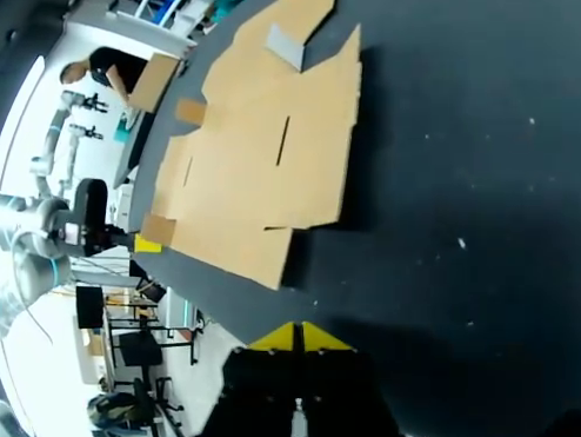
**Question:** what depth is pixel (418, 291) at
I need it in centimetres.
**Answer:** I'd estimate 9.9 cm.

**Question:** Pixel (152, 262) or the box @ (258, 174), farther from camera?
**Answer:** That would be pixel (152, 262).

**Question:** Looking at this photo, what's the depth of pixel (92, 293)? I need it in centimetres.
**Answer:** Estimated at 141.7 cm.

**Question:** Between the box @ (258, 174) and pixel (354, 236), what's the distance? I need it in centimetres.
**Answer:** Straight line: 10.3 cm.

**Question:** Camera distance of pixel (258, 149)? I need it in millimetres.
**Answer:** Roughly 208 mm.

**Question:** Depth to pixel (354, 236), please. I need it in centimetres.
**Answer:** 12.8 cm or so.

